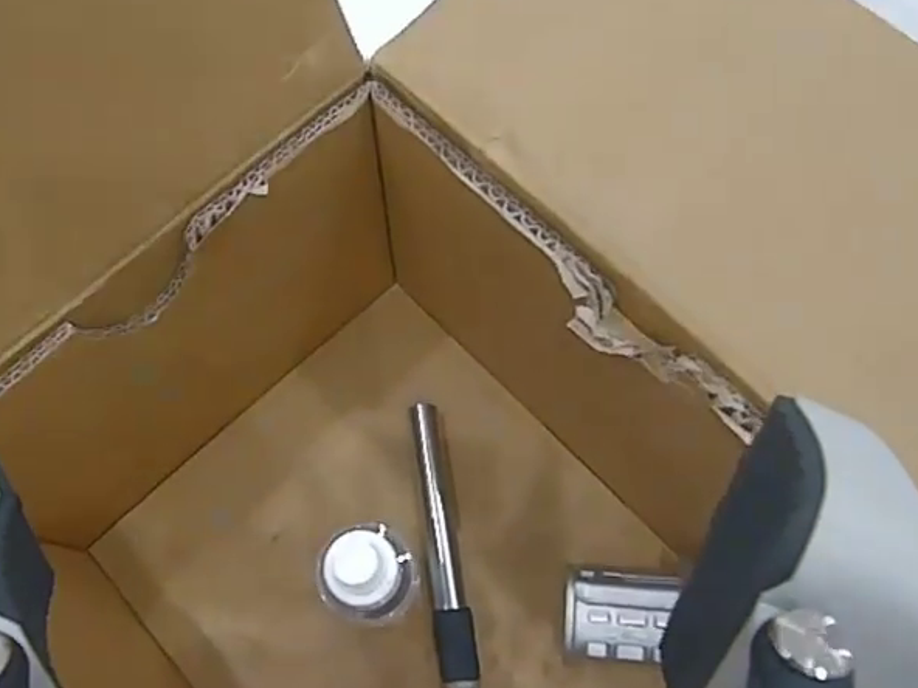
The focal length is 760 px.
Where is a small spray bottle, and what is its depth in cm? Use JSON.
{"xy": [363, 572], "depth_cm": 32.8}
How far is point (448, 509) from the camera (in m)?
0.37
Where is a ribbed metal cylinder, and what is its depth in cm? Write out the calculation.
Position in the image: (616, 617)
Edges: (616, 661), (624, 573)
Span in pixels = √((624 − 616)² + (661 − 573)²) = 88 px
Physical span ≈ 3.6 cm
Depth = focal length × physical span / span in pixels = 760 × 3.6 / 88 = 31.1 cm
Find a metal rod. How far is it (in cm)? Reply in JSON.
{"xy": [453, 629], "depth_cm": 34.5}
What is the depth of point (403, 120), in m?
0.28
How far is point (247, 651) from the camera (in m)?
0.36
